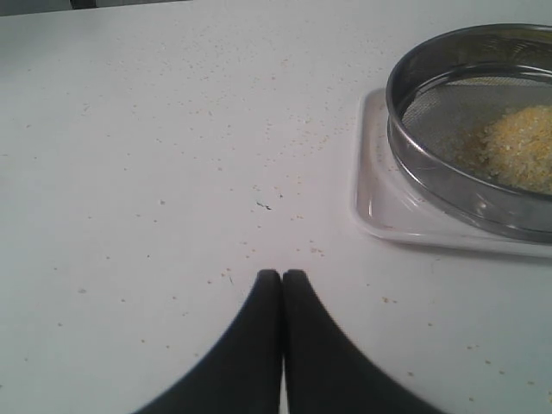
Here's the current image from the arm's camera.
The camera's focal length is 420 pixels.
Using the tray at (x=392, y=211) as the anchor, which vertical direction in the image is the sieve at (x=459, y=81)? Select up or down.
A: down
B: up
B
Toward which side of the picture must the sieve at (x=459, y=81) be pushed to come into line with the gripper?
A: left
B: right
A
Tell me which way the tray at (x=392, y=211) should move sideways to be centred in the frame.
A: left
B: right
A
